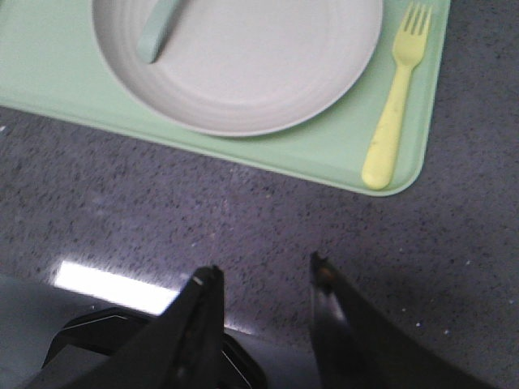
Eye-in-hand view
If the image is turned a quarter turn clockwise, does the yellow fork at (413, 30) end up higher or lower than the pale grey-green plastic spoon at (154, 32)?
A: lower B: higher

A

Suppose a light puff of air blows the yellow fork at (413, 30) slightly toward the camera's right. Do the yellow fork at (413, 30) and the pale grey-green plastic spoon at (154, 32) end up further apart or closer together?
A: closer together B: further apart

B

